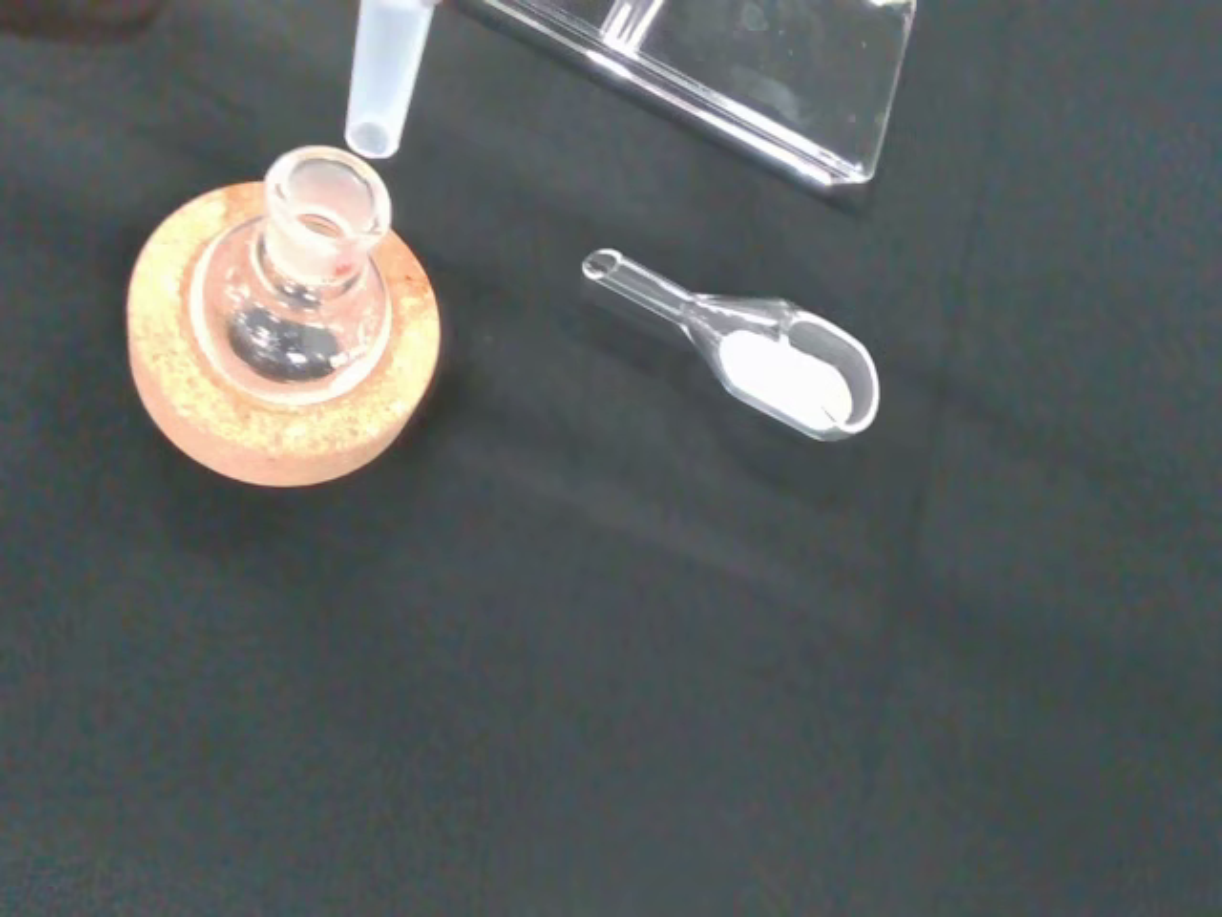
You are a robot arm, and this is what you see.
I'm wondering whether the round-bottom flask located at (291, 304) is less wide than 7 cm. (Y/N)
Y
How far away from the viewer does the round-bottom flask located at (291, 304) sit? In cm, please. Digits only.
28.6
